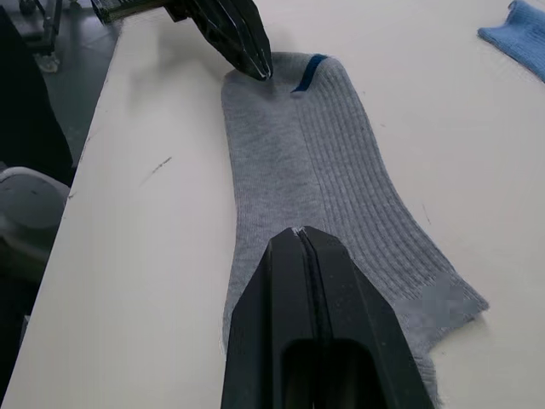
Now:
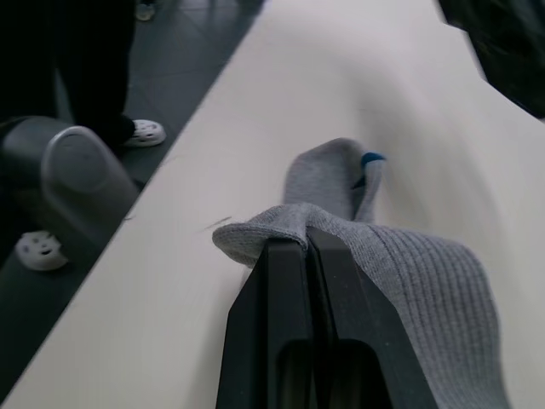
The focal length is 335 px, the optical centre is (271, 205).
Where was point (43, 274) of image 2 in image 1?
hidden
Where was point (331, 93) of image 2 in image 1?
hidden
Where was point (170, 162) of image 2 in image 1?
[94, 134]
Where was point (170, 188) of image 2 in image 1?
[103, 155]
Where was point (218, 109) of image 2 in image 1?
[125, 74]
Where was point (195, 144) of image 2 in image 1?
[113, 110]
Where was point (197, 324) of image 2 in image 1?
[176, 255]
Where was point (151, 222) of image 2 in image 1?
[95, 191]
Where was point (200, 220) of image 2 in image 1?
[144, 169]
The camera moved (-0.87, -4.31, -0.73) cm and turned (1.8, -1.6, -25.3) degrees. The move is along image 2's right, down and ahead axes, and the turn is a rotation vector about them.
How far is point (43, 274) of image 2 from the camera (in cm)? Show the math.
Same point in image 1: hidden, so can't triangulate
Depth ≈ 81.9 cm
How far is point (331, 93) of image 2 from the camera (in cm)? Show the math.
Same point in image 1: hidden, so can't triangulate
Depth ≈ 26.8 cm
